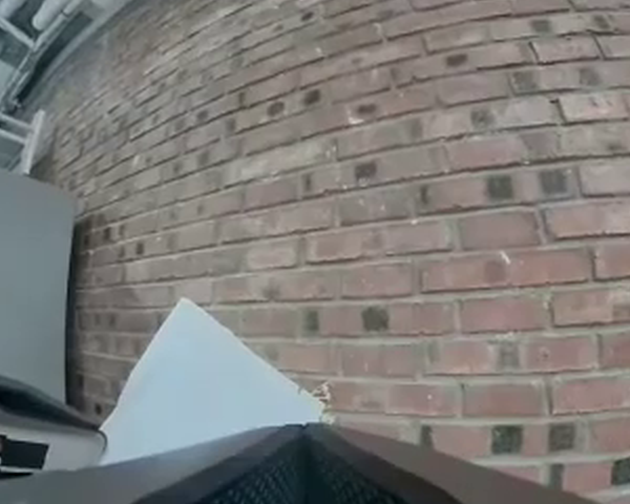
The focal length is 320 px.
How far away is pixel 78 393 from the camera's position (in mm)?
736

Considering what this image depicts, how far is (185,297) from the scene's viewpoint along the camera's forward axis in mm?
615

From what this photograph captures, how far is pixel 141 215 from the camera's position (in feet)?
2.374

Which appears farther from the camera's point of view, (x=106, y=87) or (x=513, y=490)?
(x=106, y=87)

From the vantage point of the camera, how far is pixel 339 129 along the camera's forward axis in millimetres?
543

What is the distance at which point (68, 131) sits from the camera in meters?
1.053

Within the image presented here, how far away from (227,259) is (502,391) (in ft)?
1.649

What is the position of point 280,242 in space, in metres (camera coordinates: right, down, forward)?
(-0.060, -0.017, 0.546)

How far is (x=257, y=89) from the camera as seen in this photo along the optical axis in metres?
0.643

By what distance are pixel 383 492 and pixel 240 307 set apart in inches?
20.30

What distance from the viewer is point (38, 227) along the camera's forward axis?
654mm

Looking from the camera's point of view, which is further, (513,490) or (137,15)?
(137,15)

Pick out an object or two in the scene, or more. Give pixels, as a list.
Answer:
- raised paper (196, 383)

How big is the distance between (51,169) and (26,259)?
676mm

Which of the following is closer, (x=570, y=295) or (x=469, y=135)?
(x=570, y=295)

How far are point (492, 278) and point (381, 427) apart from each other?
0.267 m

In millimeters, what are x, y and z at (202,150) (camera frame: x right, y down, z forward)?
(-247, -228, 673)

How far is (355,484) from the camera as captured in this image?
73 mm
